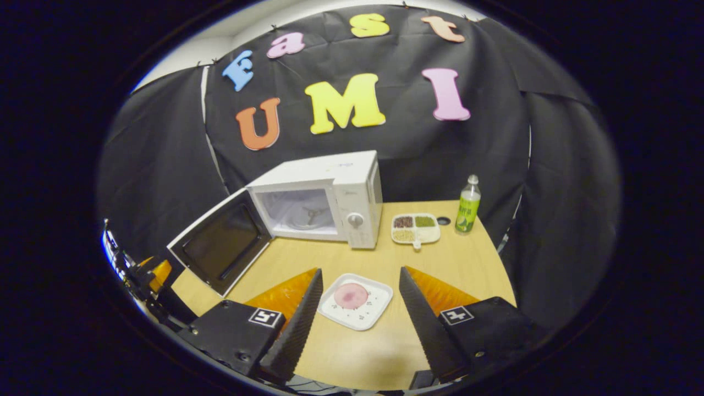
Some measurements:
How much depth separates the white square plate at (379, 308) from the sectioned snack tray at (415, 228) (mm)? Digits only.
=> 239
How much depth separates the pink food at (351, 296) from the open door at (223, 247) (mm)? Digits only.
=> 54
How much depth separates the spot at (359, 283) from the spot at (223, 136) (mm)? Digits only.
=> 320
How much depth separates the wooden table at (462, 264) from the spot at (258, 116) (mm)? Digits only.
=> 312
